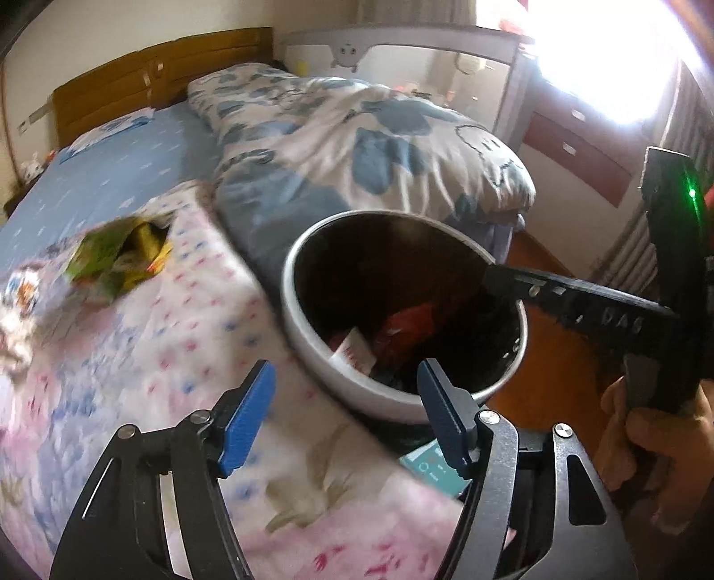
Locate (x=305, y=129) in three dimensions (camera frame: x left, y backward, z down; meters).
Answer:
(0.063, -0.397, -0.271)

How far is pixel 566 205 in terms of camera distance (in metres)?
1.00

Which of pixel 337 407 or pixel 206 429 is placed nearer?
pixel 206 429

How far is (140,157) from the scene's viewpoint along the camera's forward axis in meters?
0.67

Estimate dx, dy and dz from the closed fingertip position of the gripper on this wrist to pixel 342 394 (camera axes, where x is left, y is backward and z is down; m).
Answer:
(0.001, -0.025, 0.025)

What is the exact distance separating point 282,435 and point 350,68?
1.42 m

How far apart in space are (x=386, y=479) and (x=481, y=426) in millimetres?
88

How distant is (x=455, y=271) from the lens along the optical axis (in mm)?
277

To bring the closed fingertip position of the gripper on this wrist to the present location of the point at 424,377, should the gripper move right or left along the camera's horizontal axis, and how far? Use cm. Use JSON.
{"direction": "right", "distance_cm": 3.3}

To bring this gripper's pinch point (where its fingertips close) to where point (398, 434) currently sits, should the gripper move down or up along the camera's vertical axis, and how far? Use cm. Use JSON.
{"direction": "down", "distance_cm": 5.7}

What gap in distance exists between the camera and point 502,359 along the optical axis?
0.588 ft

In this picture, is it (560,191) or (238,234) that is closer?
(238,234)

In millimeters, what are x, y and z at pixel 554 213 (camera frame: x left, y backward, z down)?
(-1110, -1099, -420)

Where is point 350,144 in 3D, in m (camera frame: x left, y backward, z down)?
(-0.009, -0.354, -0.213)

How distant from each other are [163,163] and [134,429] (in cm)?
83.0

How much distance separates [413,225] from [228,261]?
0.611 ft

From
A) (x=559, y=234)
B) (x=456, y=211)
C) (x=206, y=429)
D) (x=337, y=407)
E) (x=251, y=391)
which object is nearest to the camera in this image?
(x=206, y=429)

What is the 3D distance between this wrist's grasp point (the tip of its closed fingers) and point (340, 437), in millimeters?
50

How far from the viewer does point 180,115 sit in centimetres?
106.9

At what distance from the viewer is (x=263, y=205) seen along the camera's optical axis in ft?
0.95

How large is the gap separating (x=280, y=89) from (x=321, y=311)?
1.08 meters

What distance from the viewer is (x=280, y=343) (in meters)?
0.18

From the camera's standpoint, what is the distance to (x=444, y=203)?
34.4 cm

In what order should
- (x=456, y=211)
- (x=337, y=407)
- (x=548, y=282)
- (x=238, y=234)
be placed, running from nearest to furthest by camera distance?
(x=548, y=282)
(x=337, y=407)
(x=238, y=234)
(x=456, y=211)

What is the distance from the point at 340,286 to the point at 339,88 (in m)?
0.70

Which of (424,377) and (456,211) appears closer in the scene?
(424,377)

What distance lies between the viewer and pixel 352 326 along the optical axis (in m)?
0.29
